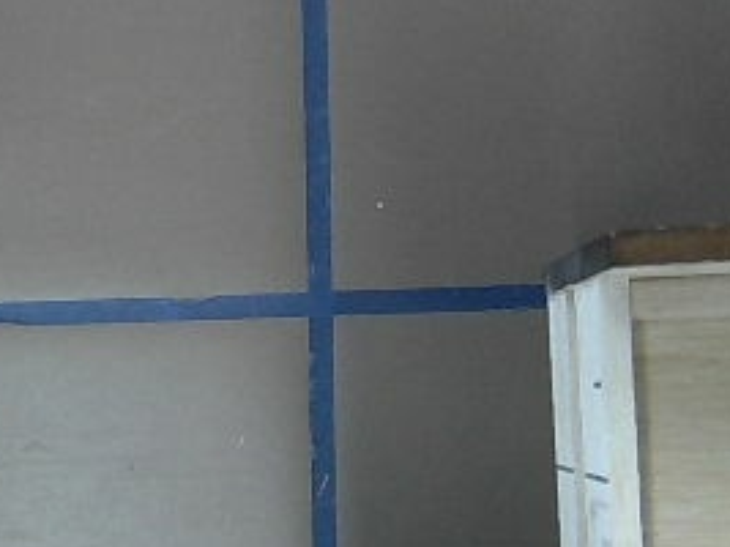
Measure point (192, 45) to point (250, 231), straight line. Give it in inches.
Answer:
3.0in
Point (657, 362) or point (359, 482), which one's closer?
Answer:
point (657, 362)
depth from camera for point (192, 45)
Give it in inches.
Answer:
19.9in
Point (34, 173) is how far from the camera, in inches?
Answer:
19.7in
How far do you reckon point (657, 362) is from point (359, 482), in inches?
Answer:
6.5in
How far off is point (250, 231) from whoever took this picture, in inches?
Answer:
20.0in
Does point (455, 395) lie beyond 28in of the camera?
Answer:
no
